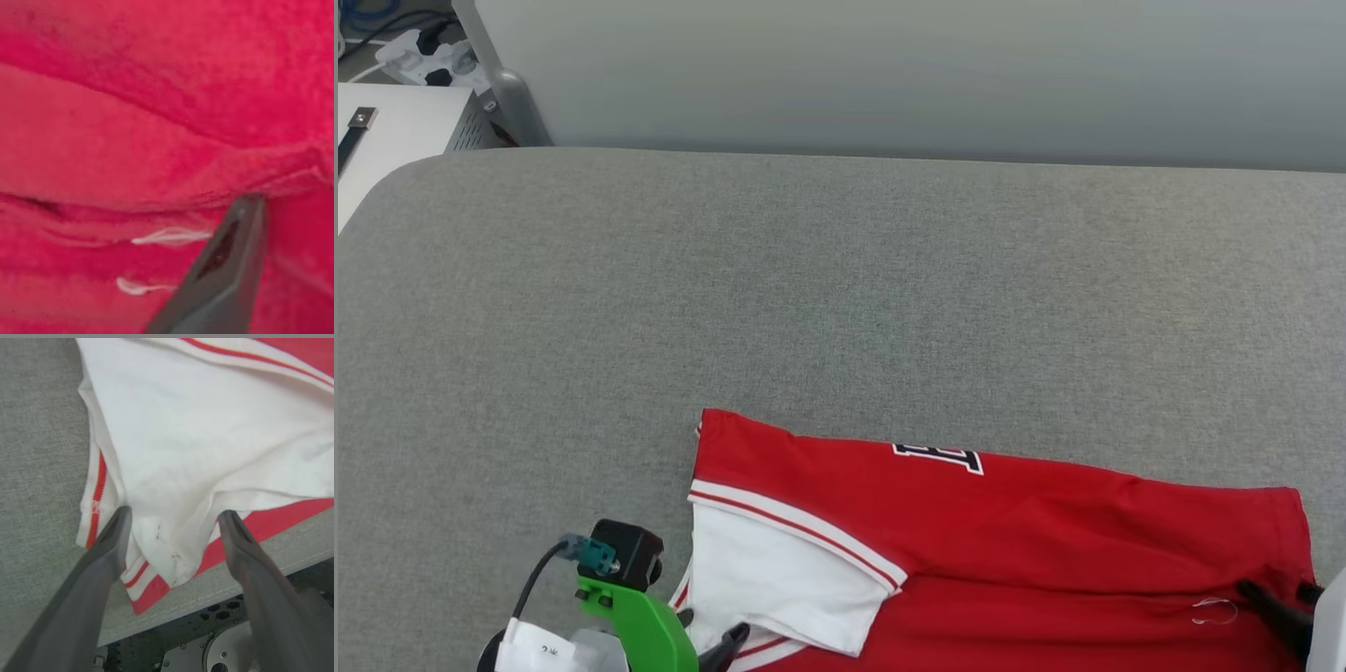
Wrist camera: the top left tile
1. The red garment at (134, 32): more than 0.23 metres from the lens or not? Write 1 for yes and 0 for no.
0
2. How far is point (90, 307) located from the red garment at (134, 32)? I need it in meters.
It's about 0.070 metres.
3. Point (85, 200) is how far from point (58, 53)? I need it in meters.
~0.037 metres
4. Where along the depth axis is point (308, 195), counting from the camera? I need it in meters.
0.108 metres or so.
5. Work out how far point (85, 200) is from the camera's viewpoint. I need it in meters.
Approximately 0.133 metres.
6. Is it the case that point (220, 119) is closer to the camera than point (58, 53)? Write 1 for yes and 0 for no.
1
